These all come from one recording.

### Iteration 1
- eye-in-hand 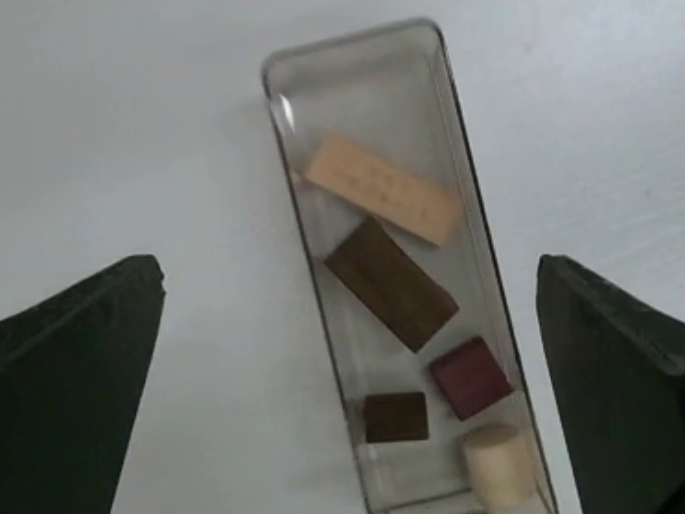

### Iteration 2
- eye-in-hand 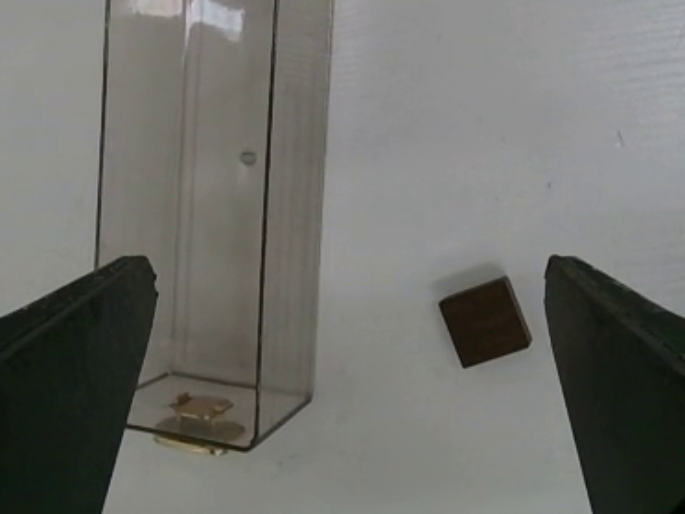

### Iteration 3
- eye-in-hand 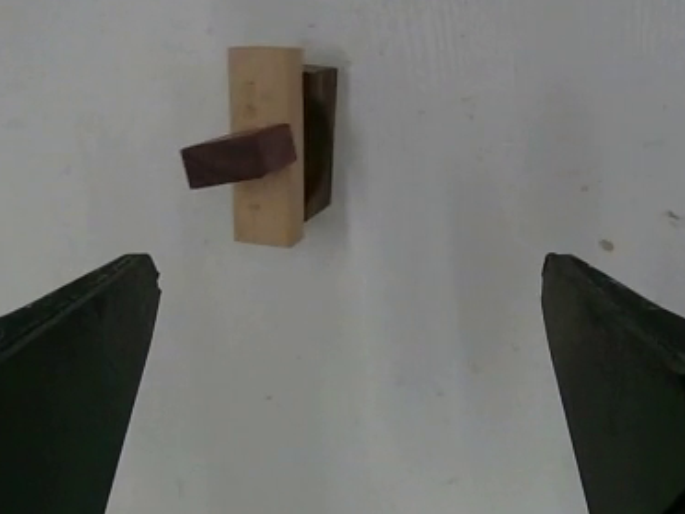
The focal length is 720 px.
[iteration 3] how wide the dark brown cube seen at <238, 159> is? 0.015 m wide.
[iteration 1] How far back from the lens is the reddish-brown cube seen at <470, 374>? It's roughly 0.352 m from the lens.
